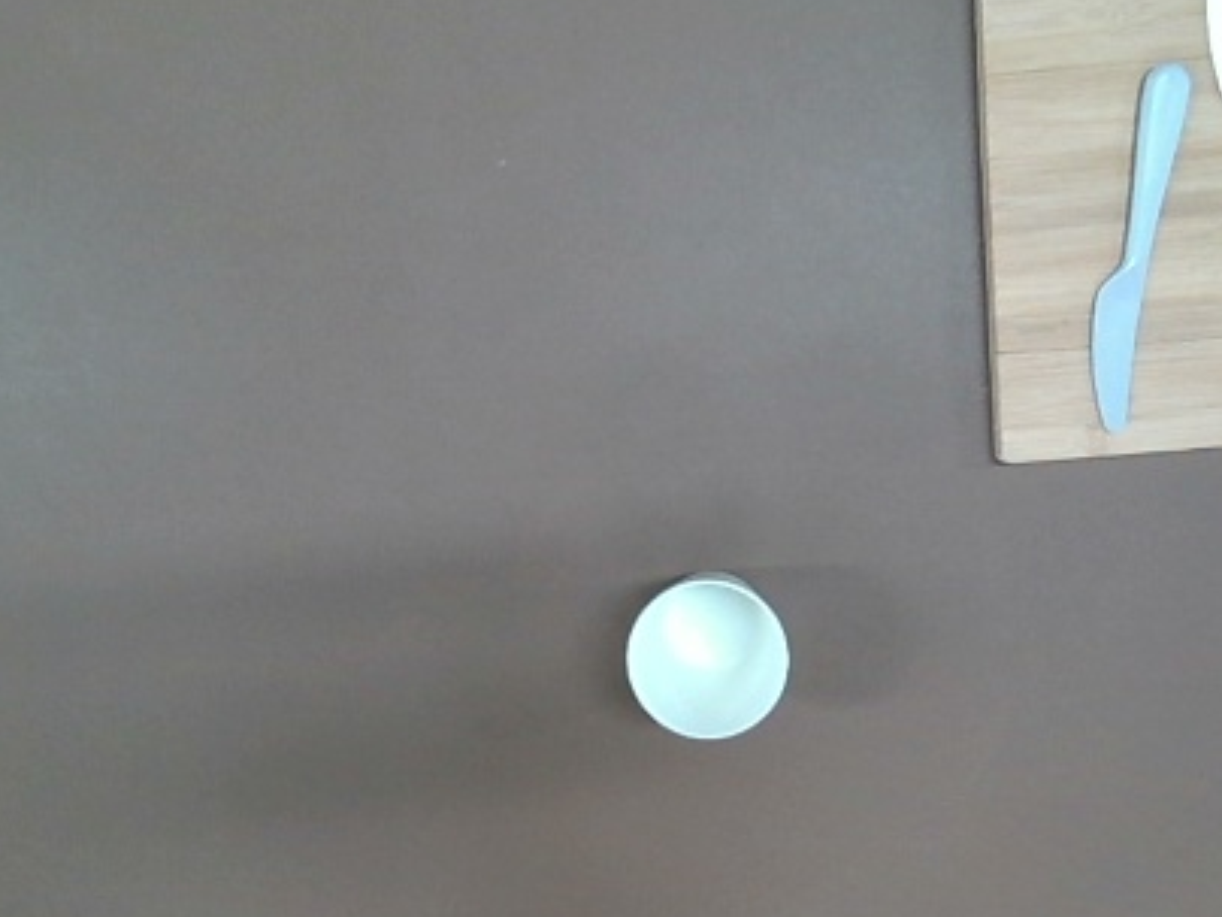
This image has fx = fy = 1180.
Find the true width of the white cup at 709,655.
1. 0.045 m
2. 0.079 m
2. 0.079 m
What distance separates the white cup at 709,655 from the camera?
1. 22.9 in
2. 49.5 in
1. 22.9 in
